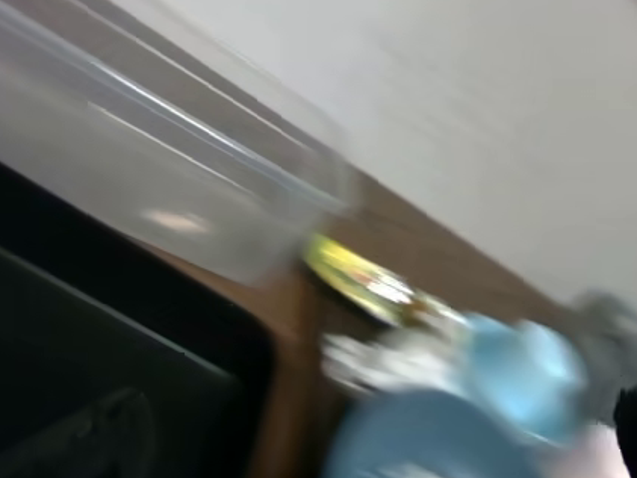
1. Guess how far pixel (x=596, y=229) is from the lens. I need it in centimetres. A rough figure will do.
It's 66 cm away.
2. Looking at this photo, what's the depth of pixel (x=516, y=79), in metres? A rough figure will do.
The depth is 0.55 m.
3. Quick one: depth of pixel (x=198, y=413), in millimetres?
Somewhere near 264 mm.
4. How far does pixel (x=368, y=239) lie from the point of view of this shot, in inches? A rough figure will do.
Somewhere near 20 in.
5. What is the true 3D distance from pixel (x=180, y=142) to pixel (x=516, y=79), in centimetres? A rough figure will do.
It's about 43 cm.
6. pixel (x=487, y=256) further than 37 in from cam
no
